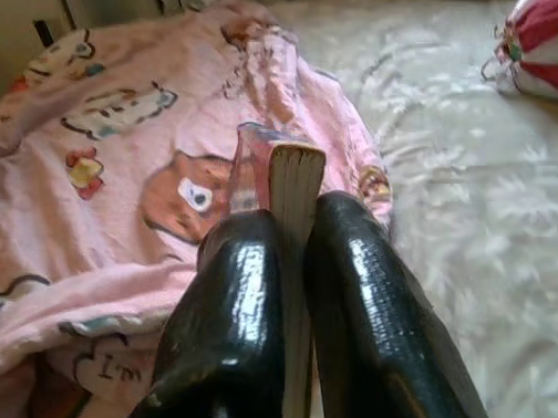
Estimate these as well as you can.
Query: How far are pixel (414, 14) and pixel (140, 131) from each other? Measure in centimeters.
Result: Roughly 75.0 cm
Query: Looking at this photo, what's the depth of pixel (341, 289)? Measure in centimeters.
Result: Roughly 6.8 cm
Query: For my depth test, please say which of pixel (414, 14) and pixel (215, 207) is the farther object.
Result: Pixel (414, 14)
Query: is the camera less than 110 cm away from pixel (548, 143)
Reply YES or NO.
Result: YES
